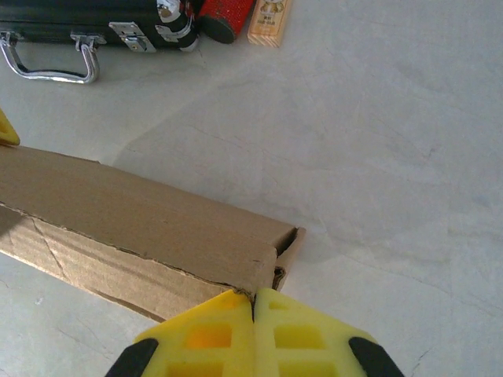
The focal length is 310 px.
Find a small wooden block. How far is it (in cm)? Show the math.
Pixel: (266, 31)
Edge pixels: (253, 16), (285, 25)
Span in pixels = √((285 - 253)² + (25 - 16)²) = 33 px
Real span ≈ 3.1 cm
Depth = focal length · real span / span in pixels = 310 · 3.1 / 33 = 29.1 cm
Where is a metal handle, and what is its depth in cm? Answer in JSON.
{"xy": [86, 43], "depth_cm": 28.9}
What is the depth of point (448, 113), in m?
0.250
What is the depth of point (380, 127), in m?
0.258
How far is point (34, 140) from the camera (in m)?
0.318
